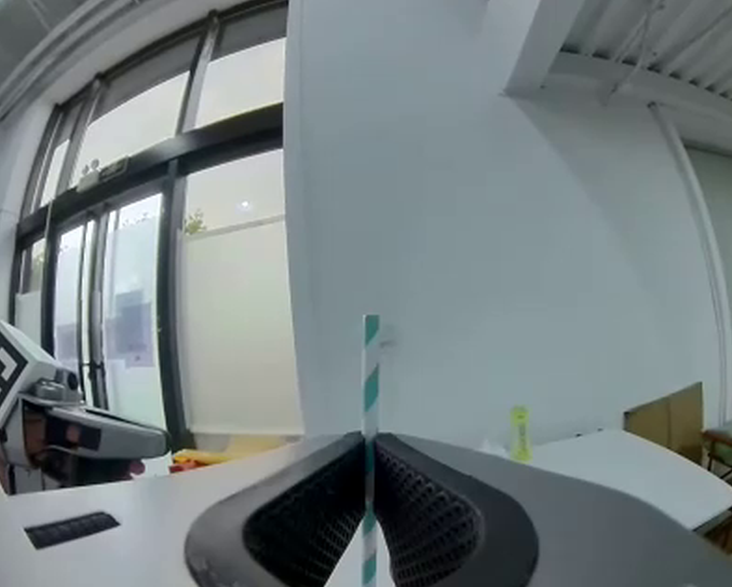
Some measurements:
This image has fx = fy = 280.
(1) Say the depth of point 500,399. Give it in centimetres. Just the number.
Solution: 103
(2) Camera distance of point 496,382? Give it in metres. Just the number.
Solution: 1.04
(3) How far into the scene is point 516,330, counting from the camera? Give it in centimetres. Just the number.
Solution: 105
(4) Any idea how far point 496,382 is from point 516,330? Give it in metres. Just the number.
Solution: 0.23
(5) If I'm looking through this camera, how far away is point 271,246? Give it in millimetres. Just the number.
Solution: 1483
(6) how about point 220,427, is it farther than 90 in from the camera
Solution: No.
